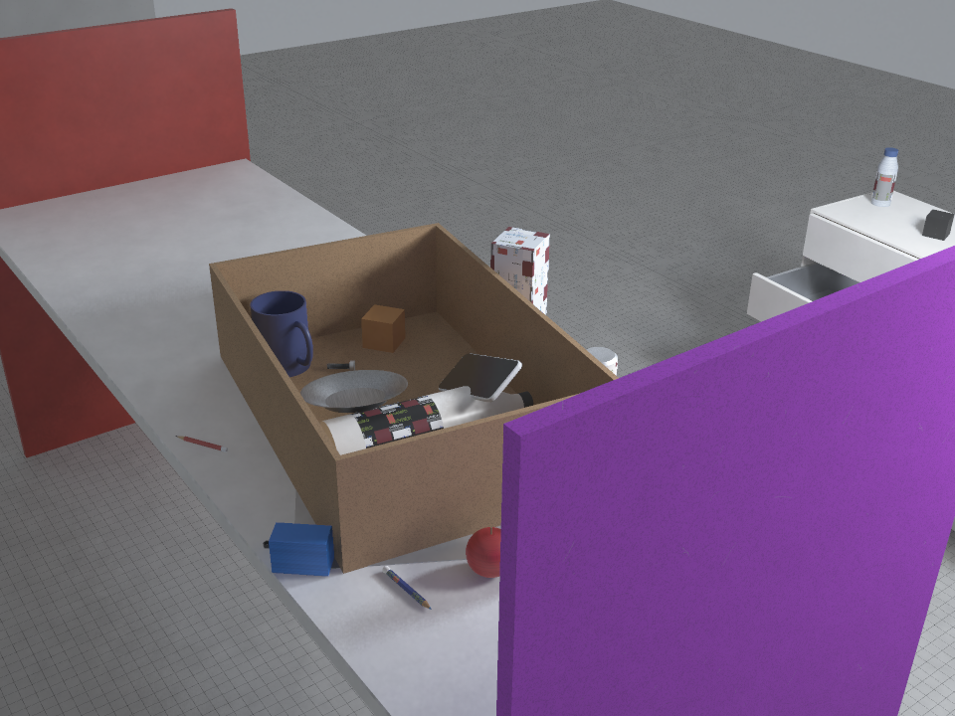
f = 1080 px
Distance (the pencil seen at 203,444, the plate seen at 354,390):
0.2 m
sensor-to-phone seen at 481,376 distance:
1.6 m
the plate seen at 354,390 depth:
1.6 m
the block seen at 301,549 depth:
1.3 m
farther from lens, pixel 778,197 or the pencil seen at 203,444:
Pixel 778,197
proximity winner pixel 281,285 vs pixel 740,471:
Pixel 740,471
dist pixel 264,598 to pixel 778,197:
2.8 m
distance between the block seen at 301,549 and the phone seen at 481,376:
0.4 m
